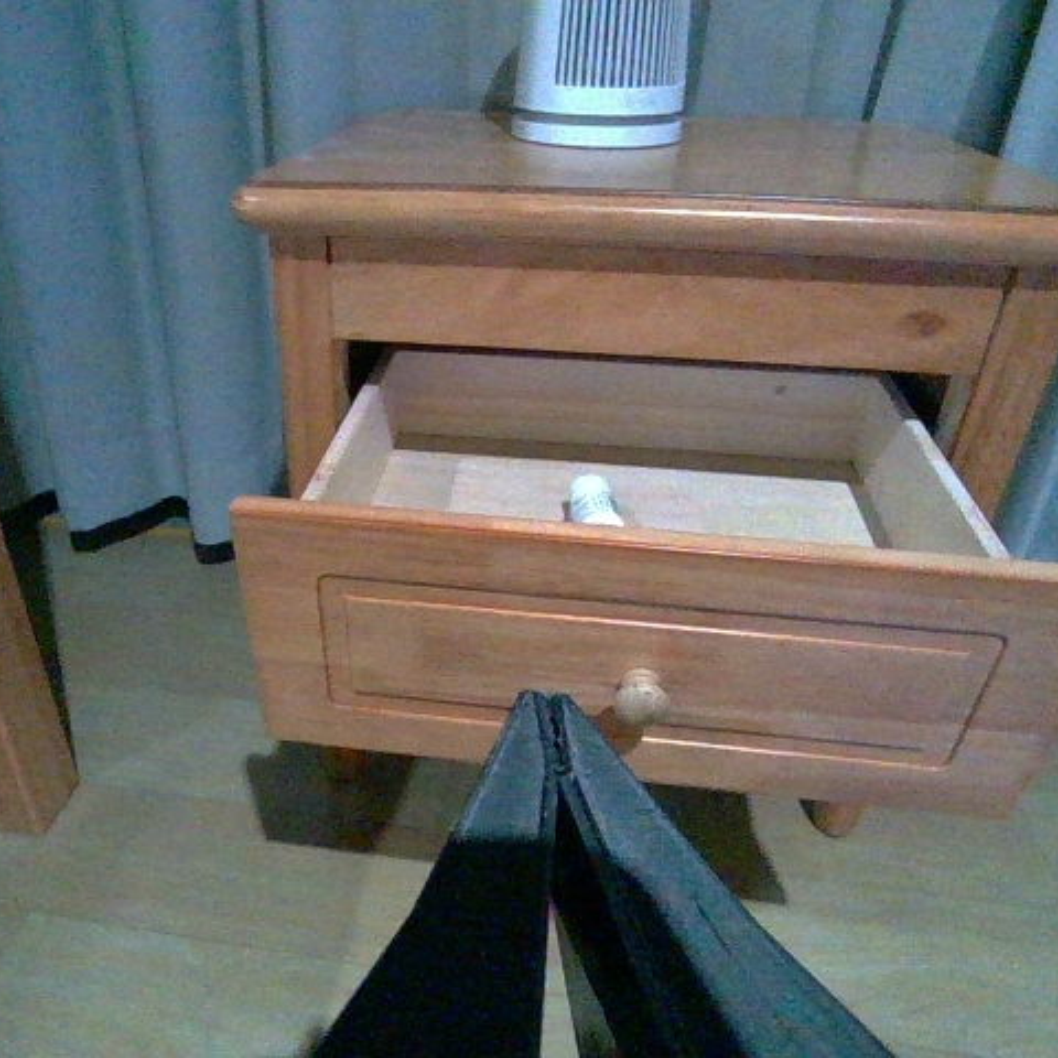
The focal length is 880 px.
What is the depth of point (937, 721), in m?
0.39
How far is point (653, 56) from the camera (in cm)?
62.1
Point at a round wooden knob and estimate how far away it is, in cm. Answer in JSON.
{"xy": [642, 704], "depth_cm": 38.1}
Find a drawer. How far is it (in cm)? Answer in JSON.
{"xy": [843, 638], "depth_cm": 37.1}
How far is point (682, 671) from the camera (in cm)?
39.2
